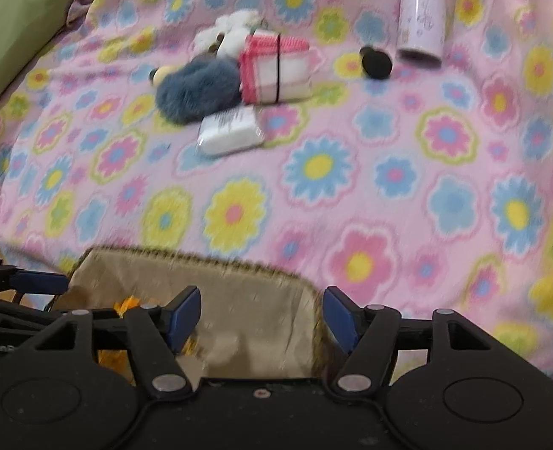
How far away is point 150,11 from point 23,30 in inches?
9.87

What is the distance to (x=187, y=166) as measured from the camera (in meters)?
0.298

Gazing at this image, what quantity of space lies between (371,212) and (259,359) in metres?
0.154

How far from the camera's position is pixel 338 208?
0.252m

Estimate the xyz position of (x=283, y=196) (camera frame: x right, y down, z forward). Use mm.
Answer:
(6, -24, 264)

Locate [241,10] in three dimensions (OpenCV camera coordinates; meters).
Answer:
(-0.046, -0.295, 0.363)

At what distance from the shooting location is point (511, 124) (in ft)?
0.803

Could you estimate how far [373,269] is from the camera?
22.8cm

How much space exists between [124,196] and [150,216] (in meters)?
0.043

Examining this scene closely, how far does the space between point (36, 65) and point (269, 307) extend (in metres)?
0.591

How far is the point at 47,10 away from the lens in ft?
1.234

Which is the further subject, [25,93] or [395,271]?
[25,93]

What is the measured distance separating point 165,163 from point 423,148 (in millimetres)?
257

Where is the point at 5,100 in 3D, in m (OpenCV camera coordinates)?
(-0.473, -0.216, 0.368)

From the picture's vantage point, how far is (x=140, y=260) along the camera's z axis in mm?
265

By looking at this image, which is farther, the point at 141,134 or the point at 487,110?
the point at 141,134

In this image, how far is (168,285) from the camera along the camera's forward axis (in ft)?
0.887

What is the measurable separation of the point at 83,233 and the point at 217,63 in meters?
0.243

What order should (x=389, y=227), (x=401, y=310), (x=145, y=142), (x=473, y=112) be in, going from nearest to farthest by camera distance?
1. (x=401, y=310)
2. (x=389, y=227)
3. (x=473, y=112)
4. (x=145, y=142)

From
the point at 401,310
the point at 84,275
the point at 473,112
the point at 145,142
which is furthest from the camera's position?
the point at 145,142

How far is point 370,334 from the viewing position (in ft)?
0.256

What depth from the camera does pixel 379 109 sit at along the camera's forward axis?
0.309 meters
